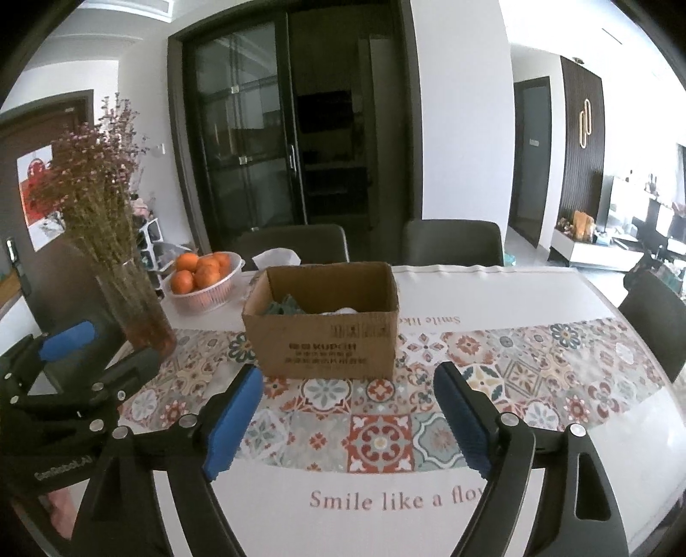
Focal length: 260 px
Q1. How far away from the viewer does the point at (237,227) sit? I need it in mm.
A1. 1736 millimetres

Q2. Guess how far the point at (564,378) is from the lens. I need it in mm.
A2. 370 millimetres

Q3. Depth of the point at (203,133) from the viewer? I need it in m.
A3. 1.349 metres

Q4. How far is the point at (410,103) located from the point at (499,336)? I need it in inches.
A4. 52.5 inches

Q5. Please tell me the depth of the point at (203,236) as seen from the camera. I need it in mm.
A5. 1713 millimetres

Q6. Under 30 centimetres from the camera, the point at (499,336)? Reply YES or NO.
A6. NO

